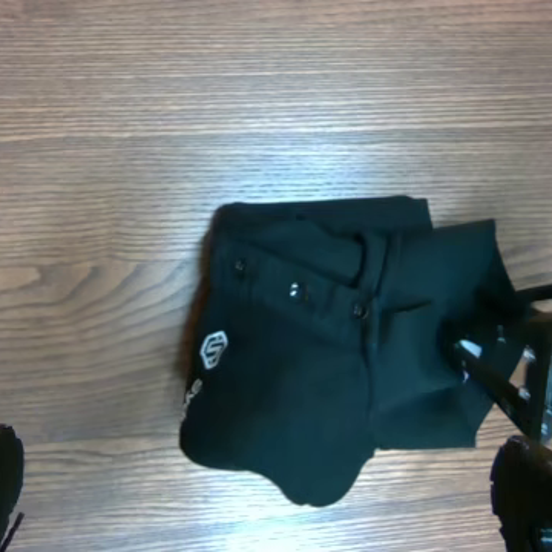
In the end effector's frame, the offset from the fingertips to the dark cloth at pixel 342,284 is 4.8 cm to the right, 5.9 cm down and 18.8 cm forward.
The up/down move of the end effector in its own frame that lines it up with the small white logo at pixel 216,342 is 10.1 cm down.
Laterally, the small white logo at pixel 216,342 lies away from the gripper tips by 2.7 cm to the left.
